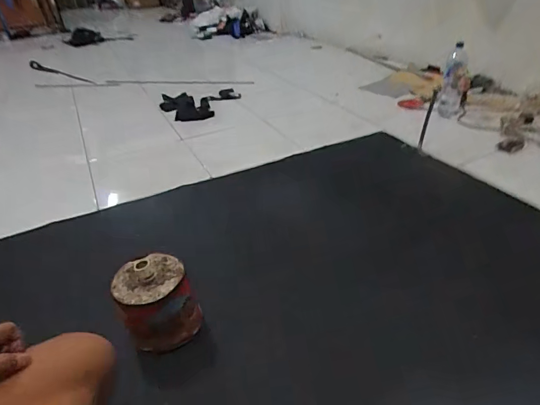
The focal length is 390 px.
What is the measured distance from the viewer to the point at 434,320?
3.882 feet

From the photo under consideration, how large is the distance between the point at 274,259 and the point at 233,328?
37.3 centimetres

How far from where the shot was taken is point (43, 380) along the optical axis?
471 mm

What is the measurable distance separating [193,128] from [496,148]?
1.39m

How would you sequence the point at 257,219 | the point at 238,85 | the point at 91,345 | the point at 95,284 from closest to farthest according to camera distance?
1. the point at 91,345
2. the point at 95,284
3. the point at 257,219
4. the point at 238,85

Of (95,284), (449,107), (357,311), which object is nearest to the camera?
(95,284)

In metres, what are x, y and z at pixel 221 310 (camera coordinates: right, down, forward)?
(-0.164, 0.363, 1.310)

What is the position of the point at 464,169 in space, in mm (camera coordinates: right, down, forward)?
(692, -119, 1380)

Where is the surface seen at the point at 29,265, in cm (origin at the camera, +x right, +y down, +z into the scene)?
(-71.9, 18.7, 116.1)

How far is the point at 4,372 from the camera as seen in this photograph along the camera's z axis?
45.9cm

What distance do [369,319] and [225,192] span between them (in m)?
0.67

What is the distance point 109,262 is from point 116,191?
984 mm

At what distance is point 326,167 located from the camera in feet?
4.93

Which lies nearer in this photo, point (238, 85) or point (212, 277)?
point (212, 277)

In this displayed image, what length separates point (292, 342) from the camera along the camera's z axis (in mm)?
1230

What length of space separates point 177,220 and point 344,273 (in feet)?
2.17

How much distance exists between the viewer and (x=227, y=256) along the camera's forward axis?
1.52m

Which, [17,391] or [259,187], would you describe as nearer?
[17,391]

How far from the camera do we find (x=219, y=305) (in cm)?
127.9

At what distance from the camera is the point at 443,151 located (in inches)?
57.58

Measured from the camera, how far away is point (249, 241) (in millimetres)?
1499

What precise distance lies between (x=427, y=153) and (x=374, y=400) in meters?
0.99

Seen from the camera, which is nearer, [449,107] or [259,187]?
[259,187]
